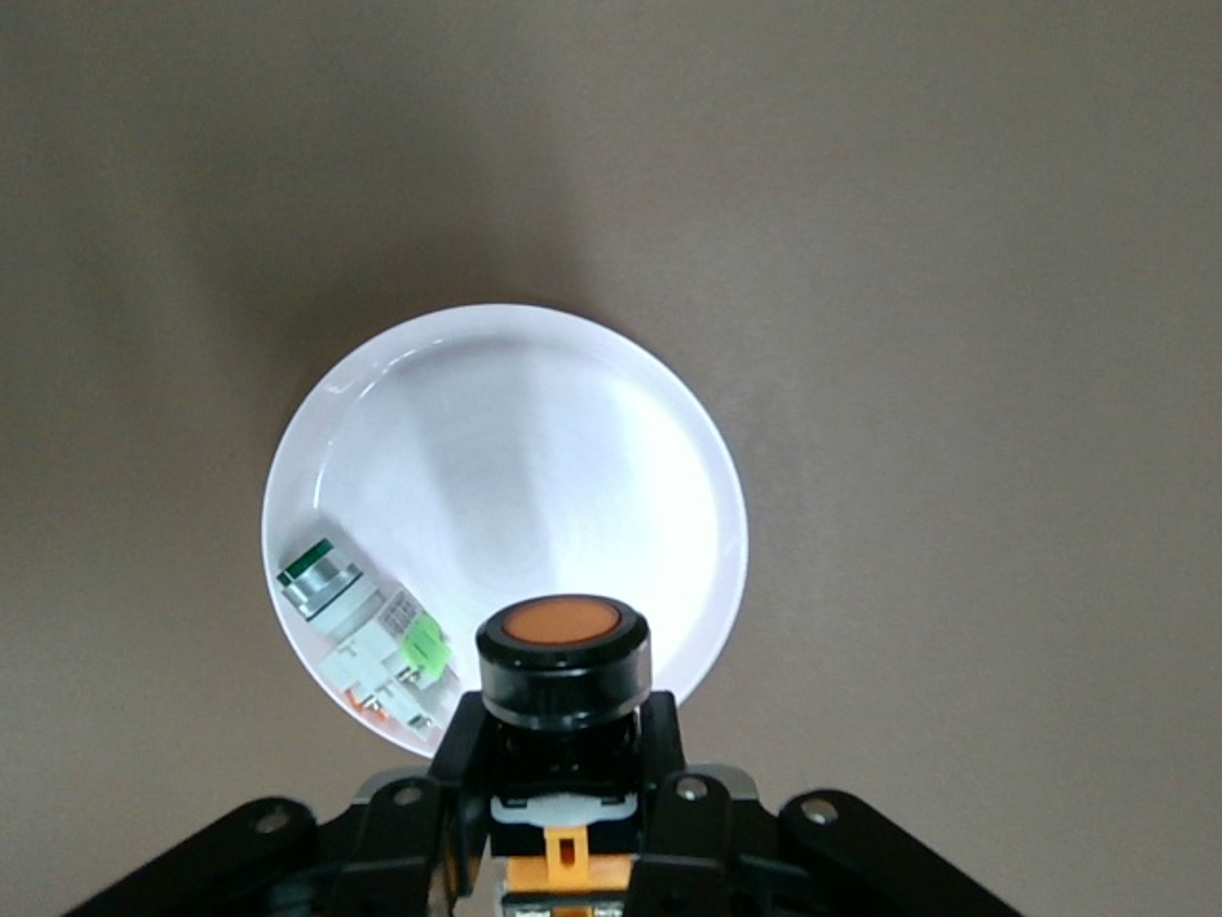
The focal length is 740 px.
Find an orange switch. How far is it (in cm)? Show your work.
Location: (560, 658)
Edges: (480, 664), (650, 664)
Span in pixels = 650 − 480 = 170 px
True span ≈ 3.2 cm
Depth = focal length × true span / span in pixels = 740 × 3.2 / 170 = 13.9 cm
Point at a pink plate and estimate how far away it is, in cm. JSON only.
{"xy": [518, 461], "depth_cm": 29.1}
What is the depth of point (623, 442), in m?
0.290
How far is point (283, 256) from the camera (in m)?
0.277
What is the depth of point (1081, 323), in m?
0.289
